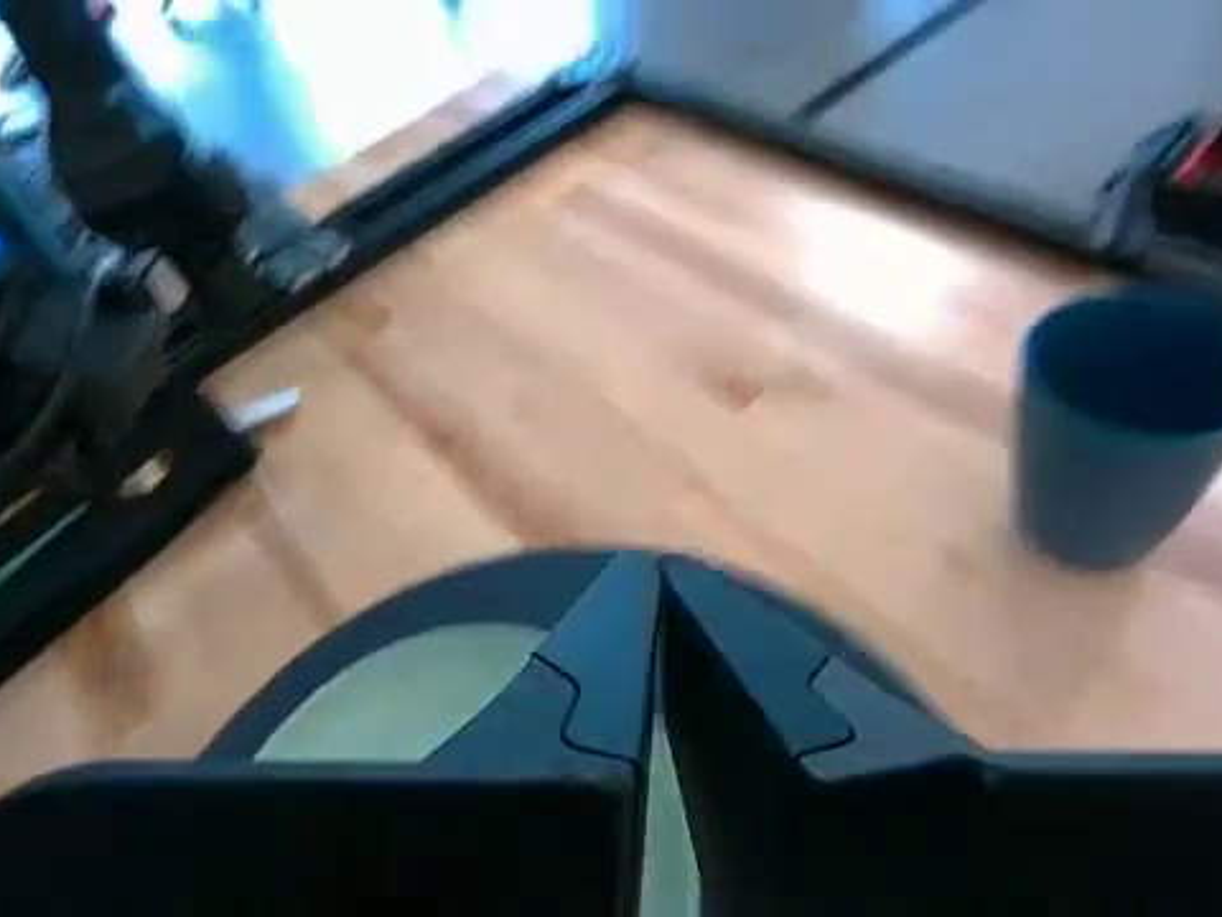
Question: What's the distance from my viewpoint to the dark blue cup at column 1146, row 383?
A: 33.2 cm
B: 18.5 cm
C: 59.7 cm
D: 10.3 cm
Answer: A

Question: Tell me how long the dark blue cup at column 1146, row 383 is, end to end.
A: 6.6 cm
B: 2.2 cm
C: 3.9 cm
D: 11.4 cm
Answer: D

